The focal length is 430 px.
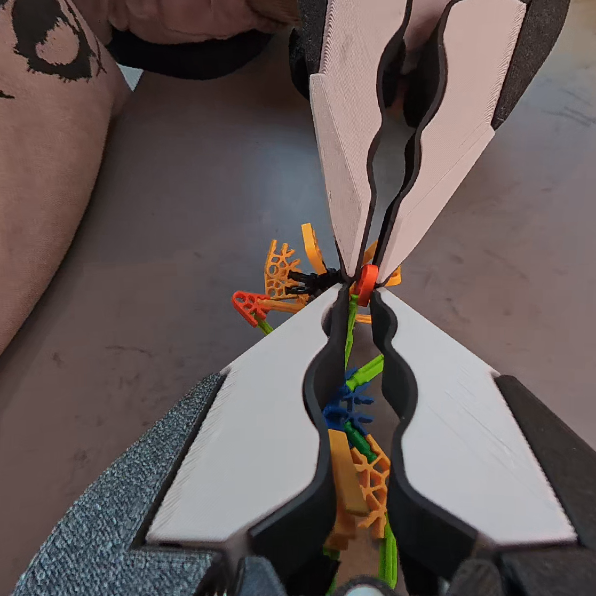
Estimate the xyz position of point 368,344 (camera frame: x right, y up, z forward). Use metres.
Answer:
(0.036, -0.023, 0.200)

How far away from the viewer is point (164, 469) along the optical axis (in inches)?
3.00

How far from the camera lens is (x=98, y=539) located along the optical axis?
6.6 cm

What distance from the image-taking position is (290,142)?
292 mm

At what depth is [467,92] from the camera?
0.139m

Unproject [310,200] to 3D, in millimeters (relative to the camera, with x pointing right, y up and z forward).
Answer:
(11, 55, 260)

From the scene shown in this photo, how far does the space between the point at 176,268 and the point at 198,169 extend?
0.079 metres

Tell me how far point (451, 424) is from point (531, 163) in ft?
0.608

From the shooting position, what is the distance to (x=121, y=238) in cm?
31.3

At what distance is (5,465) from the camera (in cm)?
25.6

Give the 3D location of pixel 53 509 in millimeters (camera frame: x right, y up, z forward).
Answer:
(-119, -108, 229)

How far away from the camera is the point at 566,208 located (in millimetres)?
191

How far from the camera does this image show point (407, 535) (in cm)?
6.8

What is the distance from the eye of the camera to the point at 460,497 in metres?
0.064
